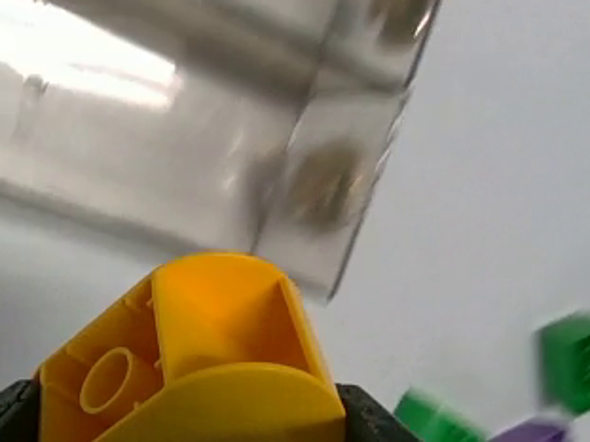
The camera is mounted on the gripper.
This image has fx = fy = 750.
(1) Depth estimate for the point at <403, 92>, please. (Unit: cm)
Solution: The point at <403, 92> sits about 27.7 cm away.
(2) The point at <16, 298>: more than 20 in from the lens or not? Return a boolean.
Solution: False
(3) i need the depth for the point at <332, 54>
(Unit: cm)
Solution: Roughly 32.6 cm.
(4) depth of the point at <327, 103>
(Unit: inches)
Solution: 12.5 in from the camera.
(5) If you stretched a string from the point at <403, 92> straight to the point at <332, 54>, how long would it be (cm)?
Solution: Looks like 5.8 cm.
